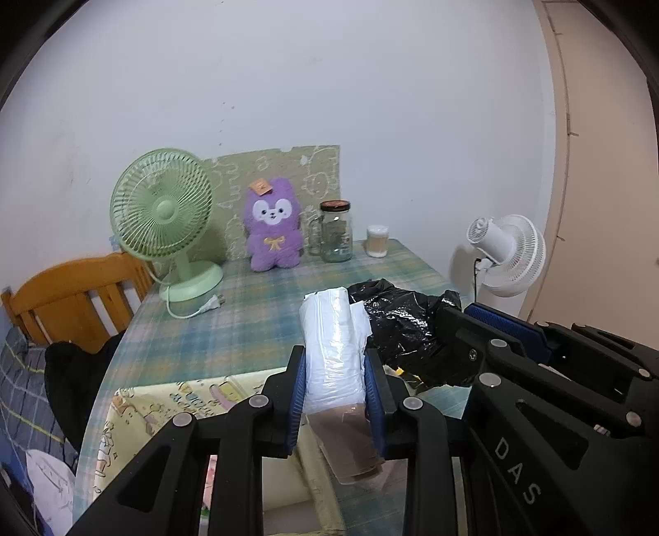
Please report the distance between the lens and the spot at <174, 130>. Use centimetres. Somewhere near 44.3 centimetres.
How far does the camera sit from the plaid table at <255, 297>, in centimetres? The plaid table at <255, 297> sits about 49.9 centimetres away.
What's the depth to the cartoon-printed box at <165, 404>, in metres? Estimated at 0.190 metres.
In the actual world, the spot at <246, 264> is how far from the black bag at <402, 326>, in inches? Estimated: 22.5 inches.
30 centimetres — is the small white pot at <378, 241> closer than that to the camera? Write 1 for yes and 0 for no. 0
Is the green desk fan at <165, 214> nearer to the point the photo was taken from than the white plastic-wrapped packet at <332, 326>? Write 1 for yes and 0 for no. 0
